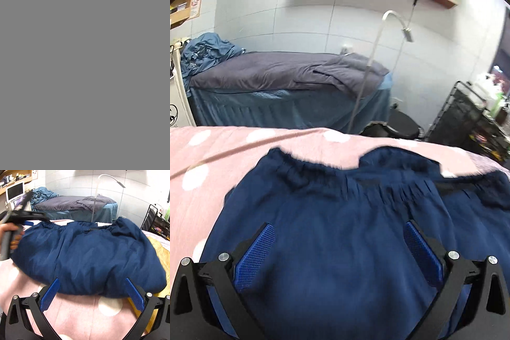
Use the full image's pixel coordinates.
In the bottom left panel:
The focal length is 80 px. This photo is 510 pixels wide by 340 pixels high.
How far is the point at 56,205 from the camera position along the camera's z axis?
100.5cm

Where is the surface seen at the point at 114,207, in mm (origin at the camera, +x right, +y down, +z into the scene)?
(374, -630, 889)

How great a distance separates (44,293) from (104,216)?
3.158 feet

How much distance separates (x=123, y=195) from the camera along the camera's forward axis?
3.165 feet

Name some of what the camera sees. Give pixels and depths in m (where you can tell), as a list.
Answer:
- wooden wall shelf [13,177]
- white monitor [15,191]
- bedspread [78,316]: 0.180 m
- navy garment [92,255]
- black wire trolley [157,222]

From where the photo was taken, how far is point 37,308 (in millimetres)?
48

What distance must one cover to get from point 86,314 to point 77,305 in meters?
0.039

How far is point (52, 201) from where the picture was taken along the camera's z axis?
3.880 ft

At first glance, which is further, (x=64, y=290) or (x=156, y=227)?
(x=156, y=227)

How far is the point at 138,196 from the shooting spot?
80.7cm

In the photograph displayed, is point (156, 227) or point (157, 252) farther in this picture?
point (156, 227)

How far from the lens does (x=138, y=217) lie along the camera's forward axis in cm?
105.0

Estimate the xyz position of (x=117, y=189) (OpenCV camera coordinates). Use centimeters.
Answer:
(52.4, -110.3, 94.3)

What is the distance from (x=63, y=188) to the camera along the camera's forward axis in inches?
58.10

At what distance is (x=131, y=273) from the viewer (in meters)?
0.143

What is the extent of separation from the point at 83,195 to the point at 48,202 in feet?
2.385

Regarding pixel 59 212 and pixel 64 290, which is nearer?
pixel 64 290

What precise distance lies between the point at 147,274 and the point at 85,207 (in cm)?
85.7
